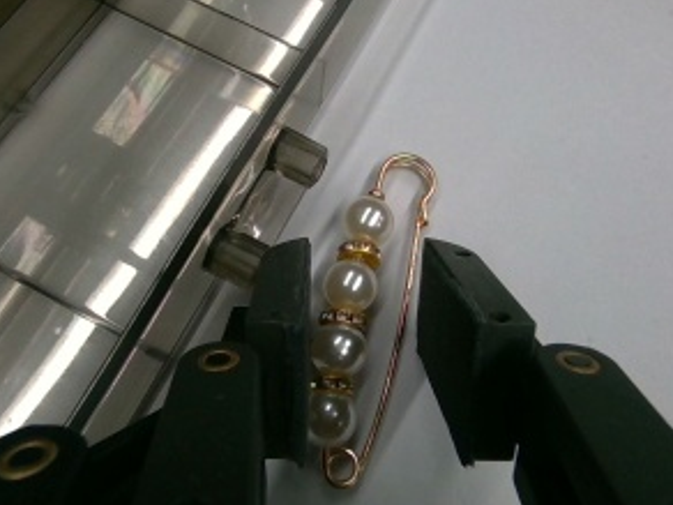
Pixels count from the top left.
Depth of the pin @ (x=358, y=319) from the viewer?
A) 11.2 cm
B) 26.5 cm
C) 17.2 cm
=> A
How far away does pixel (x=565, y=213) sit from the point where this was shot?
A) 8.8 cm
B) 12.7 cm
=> B
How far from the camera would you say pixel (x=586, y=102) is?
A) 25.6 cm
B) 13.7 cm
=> B
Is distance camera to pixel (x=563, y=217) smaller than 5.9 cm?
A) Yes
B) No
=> B
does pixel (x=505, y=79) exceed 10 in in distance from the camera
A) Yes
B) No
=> B
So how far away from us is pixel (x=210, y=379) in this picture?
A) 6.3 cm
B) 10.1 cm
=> A
